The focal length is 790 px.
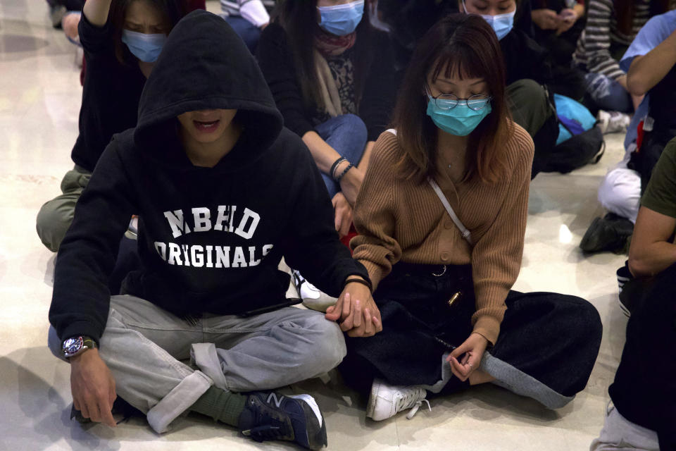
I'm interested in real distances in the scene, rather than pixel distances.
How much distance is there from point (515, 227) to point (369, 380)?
1.78ft

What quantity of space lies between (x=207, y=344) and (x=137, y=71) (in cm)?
88

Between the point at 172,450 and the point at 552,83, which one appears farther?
the point at 552,83

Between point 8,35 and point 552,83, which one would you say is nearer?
point 552,83

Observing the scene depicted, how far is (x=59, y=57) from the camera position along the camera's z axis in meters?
4.54

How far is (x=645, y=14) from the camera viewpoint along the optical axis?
3.67 m

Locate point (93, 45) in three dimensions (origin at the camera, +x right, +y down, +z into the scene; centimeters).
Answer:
(-67, -49, 216)

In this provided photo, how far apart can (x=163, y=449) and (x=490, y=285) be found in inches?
34.7

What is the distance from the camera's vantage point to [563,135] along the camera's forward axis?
3.41 metres

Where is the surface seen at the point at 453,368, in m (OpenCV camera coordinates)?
(0.28, 0.35, 1.92)

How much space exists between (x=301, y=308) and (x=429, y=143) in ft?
1.91

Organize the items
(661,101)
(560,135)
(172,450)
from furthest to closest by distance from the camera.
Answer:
(560,135) → (661,101) → (172,450)

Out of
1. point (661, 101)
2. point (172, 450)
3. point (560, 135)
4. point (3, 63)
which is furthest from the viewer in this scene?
point (3, 63)

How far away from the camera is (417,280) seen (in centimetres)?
207

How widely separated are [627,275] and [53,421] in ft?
5.41

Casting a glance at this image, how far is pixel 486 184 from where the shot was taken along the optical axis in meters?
2.00

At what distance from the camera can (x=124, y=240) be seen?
2.42 metres

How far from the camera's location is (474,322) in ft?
6.59

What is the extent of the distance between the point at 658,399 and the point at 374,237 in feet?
2.70

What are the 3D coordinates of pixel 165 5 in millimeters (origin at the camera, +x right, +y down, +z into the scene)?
(-470, -596, 2145)

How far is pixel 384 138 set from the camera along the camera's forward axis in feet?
6.72

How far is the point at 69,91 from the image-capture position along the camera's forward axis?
4.00m

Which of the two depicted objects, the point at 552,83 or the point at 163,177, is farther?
the point at 552,83
